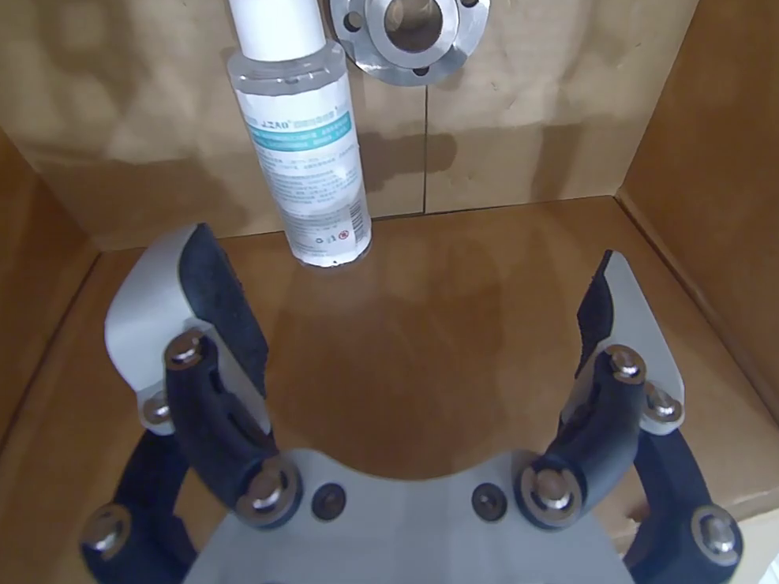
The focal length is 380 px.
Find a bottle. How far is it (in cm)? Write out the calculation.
Location: (289, 76)
Edges: (235, 91), (344, 53)
Size in pixels = √((344 − 235)² + (91 − 53)²) = 115 px
Physical size ≈ 3.8 cm
Distance from the camera = focal length × physical size / size in pixels = 380 × 3.8 / 115 = 12.6 cm
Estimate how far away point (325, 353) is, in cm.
15.2
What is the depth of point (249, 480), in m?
0.06
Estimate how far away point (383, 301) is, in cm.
16.9
